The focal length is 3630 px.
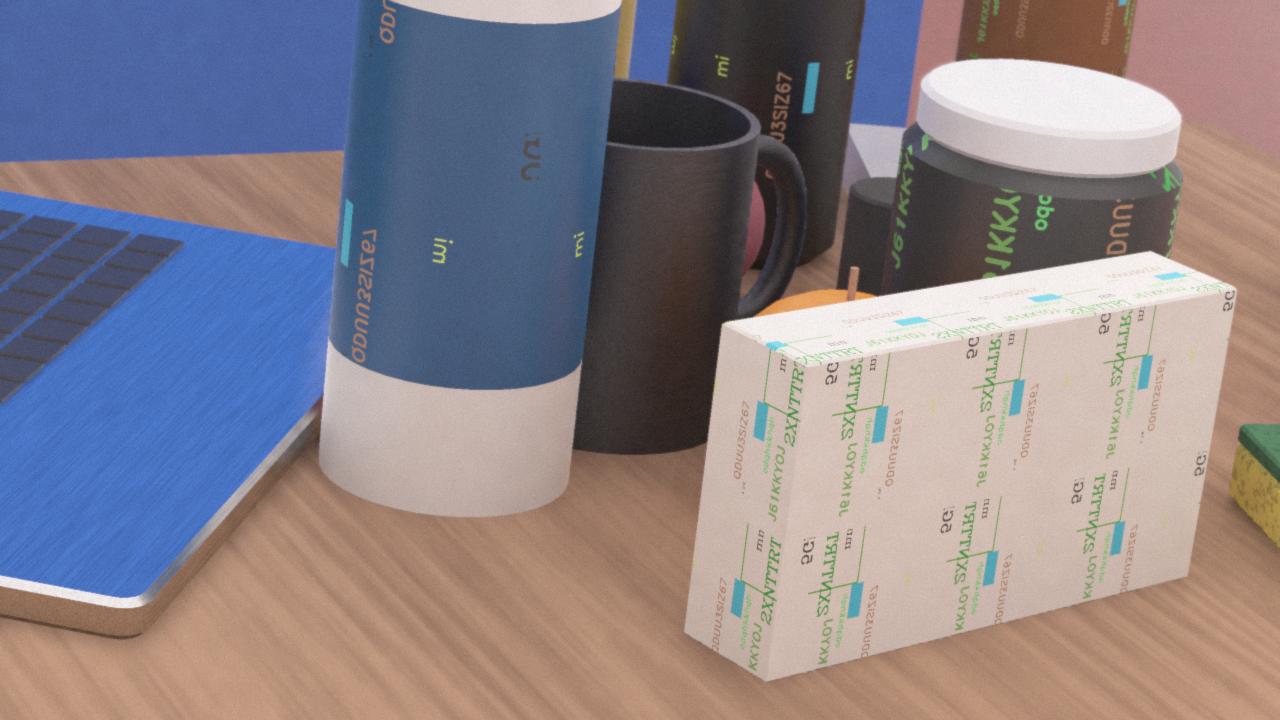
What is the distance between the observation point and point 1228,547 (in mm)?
1110

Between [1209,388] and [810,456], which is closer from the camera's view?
[810,456]

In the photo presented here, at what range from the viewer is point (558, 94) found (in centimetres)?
102.9

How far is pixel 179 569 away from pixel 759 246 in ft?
1.104

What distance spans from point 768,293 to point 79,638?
0.311 meters

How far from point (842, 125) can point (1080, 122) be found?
0.213 meters

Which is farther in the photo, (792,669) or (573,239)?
(573,239)

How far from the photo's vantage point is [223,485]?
103.7cm

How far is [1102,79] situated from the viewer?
1.155 meters

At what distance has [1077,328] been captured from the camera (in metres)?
1.012

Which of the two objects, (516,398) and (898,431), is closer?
(898,431)

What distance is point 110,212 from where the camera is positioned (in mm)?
1258

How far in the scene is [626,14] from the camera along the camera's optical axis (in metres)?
1.338

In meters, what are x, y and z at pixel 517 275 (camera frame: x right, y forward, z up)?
(-0.035, 1.044, 0.024)

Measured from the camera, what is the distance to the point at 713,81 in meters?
1.290

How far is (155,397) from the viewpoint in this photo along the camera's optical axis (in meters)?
1.097

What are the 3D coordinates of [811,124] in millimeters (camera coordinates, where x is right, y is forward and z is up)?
(61, 1294, 84)

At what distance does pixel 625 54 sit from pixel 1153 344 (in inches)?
14.29

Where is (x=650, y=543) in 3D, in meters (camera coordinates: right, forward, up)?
(0.003, 1.063, -0.054)

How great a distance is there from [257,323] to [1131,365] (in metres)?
0.296

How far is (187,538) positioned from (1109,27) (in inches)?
20.47
